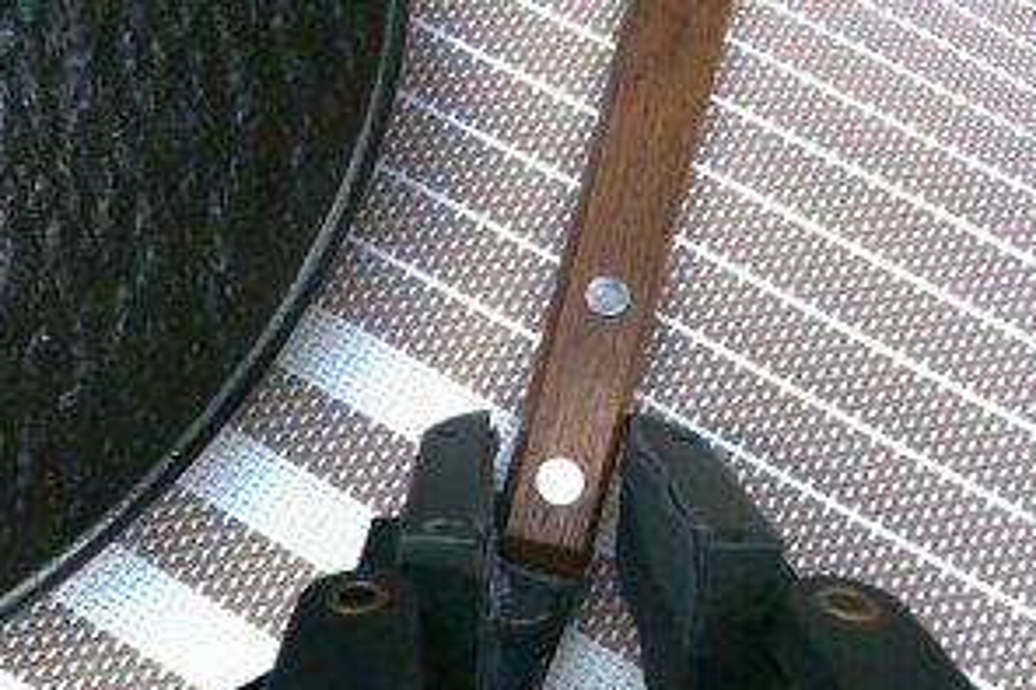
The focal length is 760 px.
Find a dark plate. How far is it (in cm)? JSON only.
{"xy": [54, 180], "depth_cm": 11.0}
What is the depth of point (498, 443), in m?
0.115
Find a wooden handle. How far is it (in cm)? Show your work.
Pixel: (589, 366)
Endpoints: (565, 264), (659, 289)
Span in the image = √((659 - 565)² + (289 - 264)²) = 97 px
True span ≈ 1.2 cm
Distance = focal length · true span / span in the image = 760 · 1.2 / 97 = 9.4 cm
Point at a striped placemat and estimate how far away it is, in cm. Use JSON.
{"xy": [939, 359], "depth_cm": 12.0}
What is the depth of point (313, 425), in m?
0.117
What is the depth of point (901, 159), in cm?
12.7
